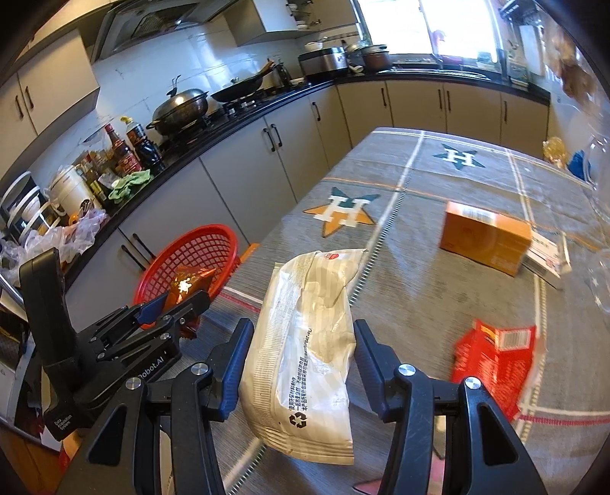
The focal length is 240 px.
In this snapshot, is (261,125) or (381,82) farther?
(381,82)

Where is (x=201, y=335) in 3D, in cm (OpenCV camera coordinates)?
(-11.1, 8.1, 23.4)

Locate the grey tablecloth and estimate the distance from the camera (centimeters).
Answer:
[419,190], 29.6 centimeters

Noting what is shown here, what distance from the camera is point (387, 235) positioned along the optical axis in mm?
257

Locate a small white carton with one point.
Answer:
(549, 258)

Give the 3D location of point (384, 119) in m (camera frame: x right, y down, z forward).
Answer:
(0.559, -0.959, 1.279)

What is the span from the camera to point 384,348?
0.294 ft

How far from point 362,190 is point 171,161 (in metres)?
0.732

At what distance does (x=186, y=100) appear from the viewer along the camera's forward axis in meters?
0.762

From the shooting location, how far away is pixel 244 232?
3.447ft

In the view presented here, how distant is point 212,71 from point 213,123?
0.597 meters

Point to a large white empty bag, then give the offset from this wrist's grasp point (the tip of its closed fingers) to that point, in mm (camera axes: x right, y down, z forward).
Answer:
[305,335], offset (1, -2, -23)

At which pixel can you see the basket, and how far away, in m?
(198, 247), 0.404 m

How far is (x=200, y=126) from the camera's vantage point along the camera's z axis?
0.907 meters

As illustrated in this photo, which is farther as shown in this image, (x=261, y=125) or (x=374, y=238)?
(x=261, y=125)

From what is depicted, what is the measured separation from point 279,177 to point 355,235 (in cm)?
96.1

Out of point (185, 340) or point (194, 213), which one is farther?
point (194, 213)

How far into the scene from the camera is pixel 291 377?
8.7 cm

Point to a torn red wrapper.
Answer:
(495, 357)

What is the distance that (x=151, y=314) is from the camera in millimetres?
184

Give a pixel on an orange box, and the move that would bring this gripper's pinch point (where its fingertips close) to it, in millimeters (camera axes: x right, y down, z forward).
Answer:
[483,235], offset (180, -63, 49)

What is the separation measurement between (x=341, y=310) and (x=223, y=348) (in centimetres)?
6.0

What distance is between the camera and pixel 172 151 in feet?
2.749
